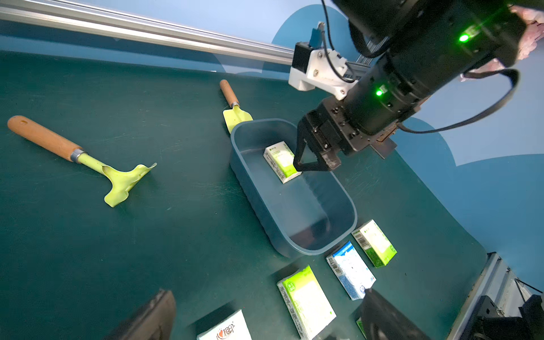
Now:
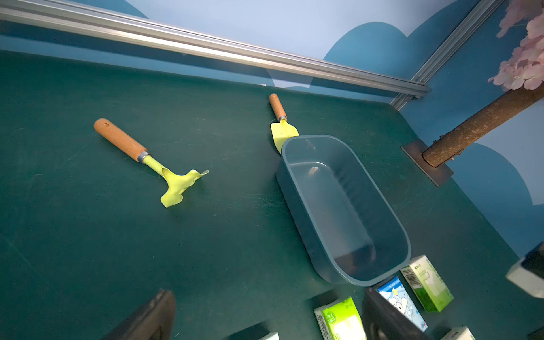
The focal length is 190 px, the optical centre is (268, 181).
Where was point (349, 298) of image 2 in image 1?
[308, 267]
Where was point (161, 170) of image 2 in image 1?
[101, 168]
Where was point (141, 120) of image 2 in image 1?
[71, 115]
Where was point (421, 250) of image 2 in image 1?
[369, 215]
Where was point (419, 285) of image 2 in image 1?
[368, 246]
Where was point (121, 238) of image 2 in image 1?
[59, 247]
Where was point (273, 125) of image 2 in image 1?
[225, 112]
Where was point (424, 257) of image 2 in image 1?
[372, 221]
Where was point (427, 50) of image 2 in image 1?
hidden
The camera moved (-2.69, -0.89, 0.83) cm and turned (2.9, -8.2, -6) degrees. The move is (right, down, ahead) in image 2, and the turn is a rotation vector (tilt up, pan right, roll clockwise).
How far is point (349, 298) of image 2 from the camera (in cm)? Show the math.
Same point in image 1: (308, 267)
Lens distortion: small, but non-square pixels can throw off triangulation
Depth ≈ 25.5 cm
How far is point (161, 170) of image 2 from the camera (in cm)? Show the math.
Same point in image 1: (101, 168)
Lens distortion: small
With the camera's turn undone = (101, 168) rotated by (-2.9, 8.2, 6) degrees = (146, 164)
Disparity in x = 146 - 161 = -15 px
Pixels from centre = 146 - 268 = -122 px
Depth = (focal length · move right - pixels from centre · move ahead) / disparity = (190 · (-2.69) - (-122) · 0.83) / (-15) = (-511.1 - (-101.26)) / (-15) = -409.84 / (-15) = 27.3 cm
